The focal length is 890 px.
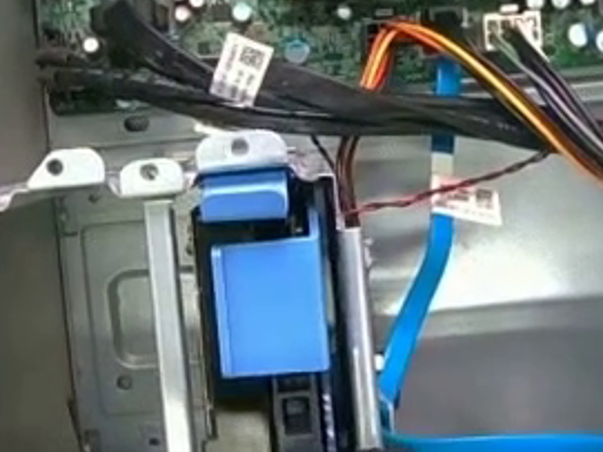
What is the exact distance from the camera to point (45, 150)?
0.31 m

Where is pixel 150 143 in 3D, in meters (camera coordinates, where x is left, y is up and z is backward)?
(0.056, 0.030, -0.323)

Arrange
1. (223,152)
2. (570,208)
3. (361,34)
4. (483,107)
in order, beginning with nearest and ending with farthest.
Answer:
(223,152) → (483,107) → (361,34) → (570,208)

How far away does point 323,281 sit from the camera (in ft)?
0.58

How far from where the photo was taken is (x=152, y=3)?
11.53 inches

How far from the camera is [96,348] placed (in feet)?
1.09

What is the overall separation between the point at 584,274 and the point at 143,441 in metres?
0.18

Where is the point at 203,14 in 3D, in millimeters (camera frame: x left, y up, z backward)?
(34, 74, -303)

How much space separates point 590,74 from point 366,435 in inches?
7.12

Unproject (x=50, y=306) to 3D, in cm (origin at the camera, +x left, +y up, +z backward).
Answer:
(8.7, -2.7, -30.7)

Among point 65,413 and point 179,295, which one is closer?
point 179,295

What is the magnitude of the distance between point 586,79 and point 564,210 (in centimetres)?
5.0

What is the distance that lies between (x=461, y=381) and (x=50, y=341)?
0.497 feet

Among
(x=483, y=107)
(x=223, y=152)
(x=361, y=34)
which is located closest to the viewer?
(x=223, y=152)

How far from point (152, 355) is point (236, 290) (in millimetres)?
168

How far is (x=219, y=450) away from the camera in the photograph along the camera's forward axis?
182 millimetres

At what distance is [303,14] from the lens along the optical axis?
30.3 cm

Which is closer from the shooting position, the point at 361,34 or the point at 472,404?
the point at 361,34

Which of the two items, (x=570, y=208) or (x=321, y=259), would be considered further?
(x=570, y=208)

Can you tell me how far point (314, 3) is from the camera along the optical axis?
11.89 inches

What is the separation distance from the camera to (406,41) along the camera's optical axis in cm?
27.6

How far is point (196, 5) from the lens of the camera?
0.30 m

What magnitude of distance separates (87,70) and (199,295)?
115 mm
